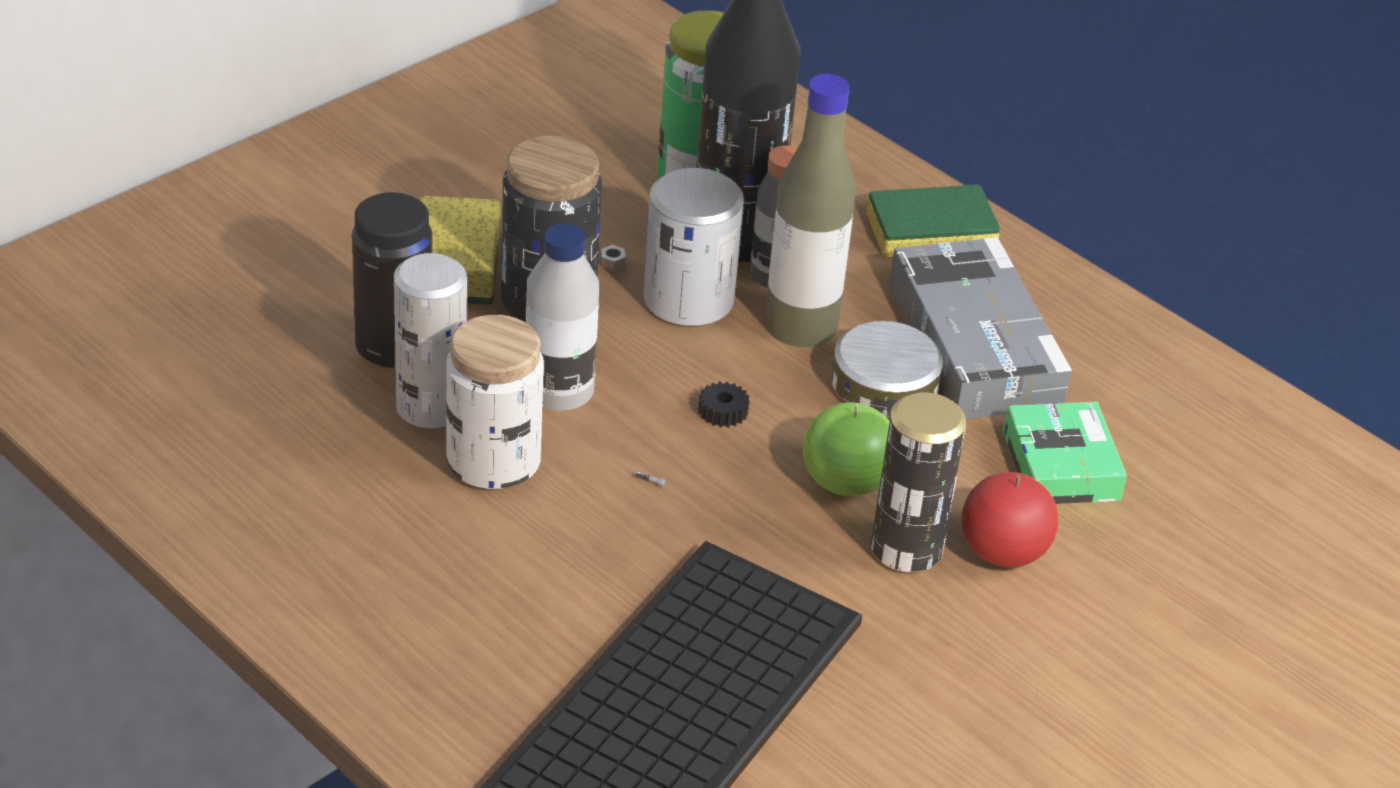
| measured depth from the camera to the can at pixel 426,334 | 1.8 m |
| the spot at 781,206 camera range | 1.9 m |
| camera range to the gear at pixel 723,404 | 1.9 m |
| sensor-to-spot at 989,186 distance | 3.7 m |
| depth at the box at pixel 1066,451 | 1.9 m |
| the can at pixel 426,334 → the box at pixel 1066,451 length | 0.5 m |
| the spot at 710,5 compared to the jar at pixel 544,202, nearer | The jar at pixel 544,202 |
